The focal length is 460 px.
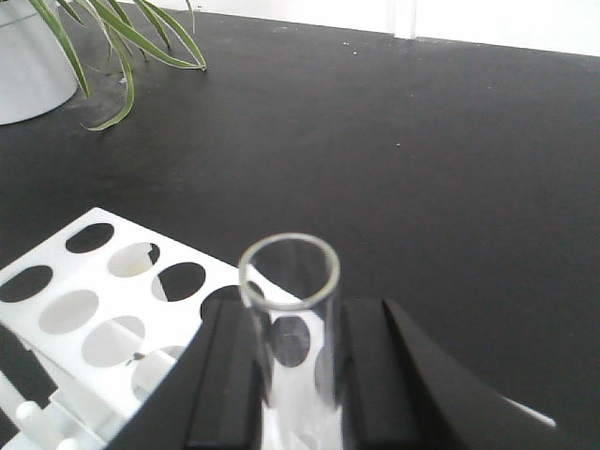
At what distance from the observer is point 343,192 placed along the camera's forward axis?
412 mm

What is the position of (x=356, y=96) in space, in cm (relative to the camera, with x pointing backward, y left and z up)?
(-55.9, -6.7, 13.7)

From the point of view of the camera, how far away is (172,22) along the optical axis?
0.61 m

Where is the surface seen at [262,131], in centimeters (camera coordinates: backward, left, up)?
(-51.3, 4.3, 8.6)

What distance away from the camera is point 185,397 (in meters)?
0.08

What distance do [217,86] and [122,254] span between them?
0.43 metres

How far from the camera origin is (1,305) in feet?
0.68

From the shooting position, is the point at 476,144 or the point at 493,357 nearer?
the point at 493,357

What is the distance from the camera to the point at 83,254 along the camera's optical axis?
8.99 inches

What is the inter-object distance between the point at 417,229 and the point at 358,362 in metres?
0.29

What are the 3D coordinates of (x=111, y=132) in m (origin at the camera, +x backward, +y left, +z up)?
(-0.544, 0.221, 0.090)

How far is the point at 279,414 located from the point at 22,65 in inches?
21.92

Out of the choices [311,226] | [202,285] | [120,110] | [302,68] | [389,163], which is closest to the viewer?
[202,285]

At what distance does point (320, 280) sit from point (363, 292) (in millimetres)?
229

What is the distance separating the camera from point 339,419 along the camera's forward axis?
0.322 feet

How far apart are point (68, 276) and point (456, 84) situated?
483mm

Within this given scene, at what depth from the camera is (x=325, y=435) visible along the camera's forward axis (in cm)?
10.1

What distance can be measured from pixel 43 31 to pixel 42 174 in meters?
0.17

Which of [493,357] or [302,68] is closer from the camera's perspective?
[493,357]

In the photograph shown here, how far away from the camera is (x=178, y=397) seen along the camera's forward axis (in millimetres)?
77

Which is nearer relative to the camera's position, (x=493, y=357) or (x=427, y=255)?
(x=493, y=357)

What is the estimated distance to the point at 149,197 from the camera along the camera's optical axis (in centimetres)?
43.4

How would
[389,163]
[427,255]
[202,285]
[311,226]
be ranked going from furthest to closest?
[389,163] > [311,226] > [427,255] > [202,285]
